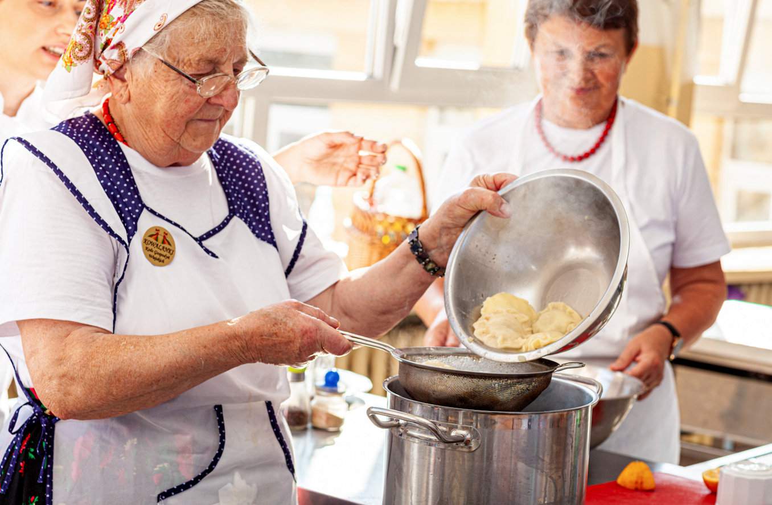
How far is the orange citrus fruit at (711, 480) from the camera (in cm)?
162.2
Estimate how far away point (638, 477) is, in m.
1.640
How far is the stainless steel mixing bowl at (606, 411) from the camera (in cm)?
178.1
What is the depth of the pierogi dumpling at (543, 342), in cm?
135.4
